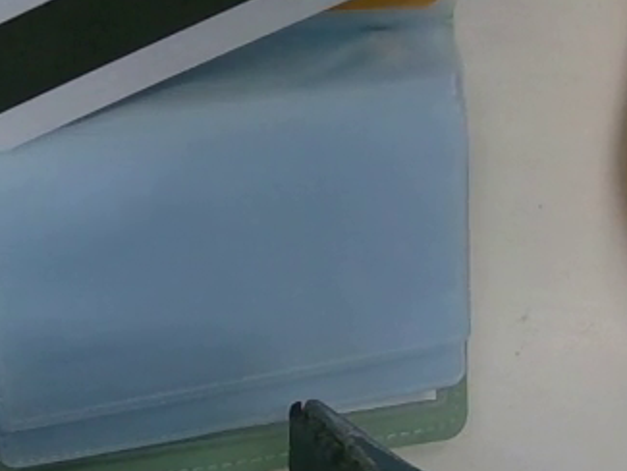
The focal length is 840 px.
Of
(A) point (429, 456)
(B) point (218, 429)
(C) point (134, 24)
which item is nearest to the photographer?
(C) point (134, 24)

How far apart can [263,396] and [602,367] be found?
0.280ft

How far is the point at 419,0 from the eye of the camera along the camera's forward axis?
16.2 cm

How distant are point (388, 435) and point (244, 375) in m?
0.039

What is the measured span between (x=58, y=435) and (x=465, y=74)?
0.107m

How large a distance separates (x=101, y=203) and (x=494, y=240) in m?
0.086

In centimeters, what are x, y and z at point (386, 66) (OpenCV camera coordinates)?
(1.2, -3.0, 16.1)

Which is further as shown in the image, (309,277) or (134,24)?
(309,277)

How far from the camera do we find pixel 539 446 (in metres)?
0.198

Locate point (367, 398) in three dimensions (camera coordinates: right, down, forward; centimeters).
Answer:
(1.0, 3.3, 16.9)

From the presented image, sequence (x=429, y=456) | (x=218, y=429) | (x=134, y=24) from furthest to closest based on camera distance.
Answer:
(x=429, y=456) > (x=218, y=429) > (x=134, y=24)

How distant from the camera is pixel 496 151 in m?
0.185

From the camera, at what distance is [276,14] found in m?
0.141

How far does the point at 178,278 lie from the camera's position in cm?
14.8

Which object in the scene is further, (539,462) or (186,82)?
(539,462)

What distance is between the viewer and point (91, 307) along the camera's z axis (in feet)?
0.465

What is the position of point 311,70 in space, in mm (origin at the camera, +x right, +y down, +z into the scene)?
(-1, -29, 155)

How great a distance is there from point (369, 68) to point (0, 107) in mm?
67

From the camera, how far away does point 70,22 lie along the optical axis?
0.425 feet

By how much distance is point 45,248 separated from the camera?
0.137m

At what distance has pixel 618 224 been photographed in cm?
20.0

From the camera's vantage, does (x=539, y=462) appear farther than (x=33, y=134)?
Yes

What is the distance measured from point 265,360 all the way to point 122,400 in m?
0.028
